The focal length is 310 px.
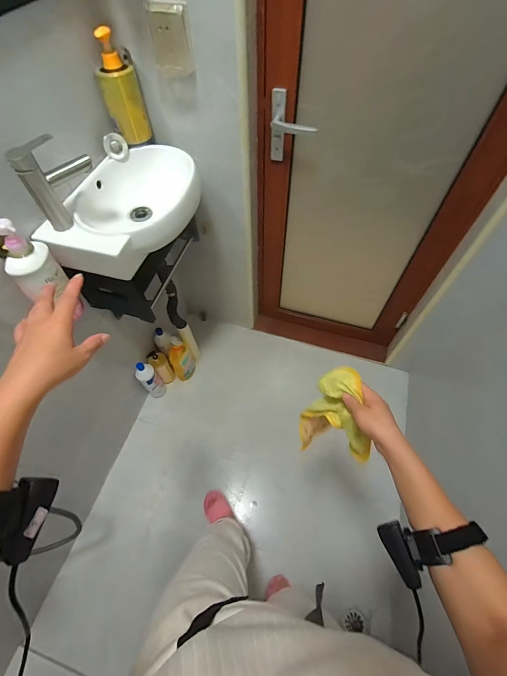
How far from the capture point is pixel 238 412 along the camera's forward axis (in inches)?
54.07

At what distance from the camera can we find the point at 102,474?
3.937 feet

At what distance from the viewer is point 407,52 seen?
0.873 metres

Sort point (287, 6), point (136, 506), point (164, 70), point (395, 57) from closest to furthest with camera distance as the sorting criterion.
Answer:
point (287, 6), point (164, 70), point (395, 57), point (136, 506)

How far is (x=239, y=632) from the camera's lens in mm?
271

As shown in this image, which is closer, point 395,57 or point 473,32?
point 473,32

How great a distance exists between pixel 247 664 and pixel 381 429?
1.008 feet

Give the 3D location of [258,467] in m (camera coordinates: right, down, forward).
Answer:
(0.022, 0.539, 1.301)

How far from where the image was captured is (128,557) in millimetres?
1120

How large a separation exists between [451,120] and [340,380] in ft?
2.617

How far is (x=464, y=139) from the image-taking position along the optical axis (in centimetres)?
81.3

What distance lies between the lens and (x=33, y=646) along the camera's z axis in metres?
0.944

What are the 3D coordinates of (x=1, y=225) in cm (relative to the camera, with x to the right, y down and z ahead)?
(-46.4, -20.8, 57.5)

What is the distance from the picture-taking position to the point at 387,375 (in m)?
1.536

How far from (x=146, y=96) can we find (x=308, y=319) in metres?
1.141

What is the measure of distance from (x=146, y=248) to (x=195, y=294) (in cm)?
88.1

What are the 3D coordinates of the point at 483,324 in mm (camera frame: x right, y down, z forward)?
(695, -41, 943)

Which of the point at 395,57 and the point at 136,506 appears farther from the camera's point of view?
the point at 136,506

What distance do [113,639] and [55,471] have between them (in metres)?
0.571

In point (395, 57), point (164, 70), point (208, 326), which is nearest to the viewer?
point (164, 70)

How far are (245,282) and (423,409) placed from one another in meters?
0.898

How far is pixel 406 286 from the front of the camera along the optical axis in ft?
4.068

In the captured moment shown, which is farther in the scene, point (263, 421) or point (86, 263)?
point (263, 421)
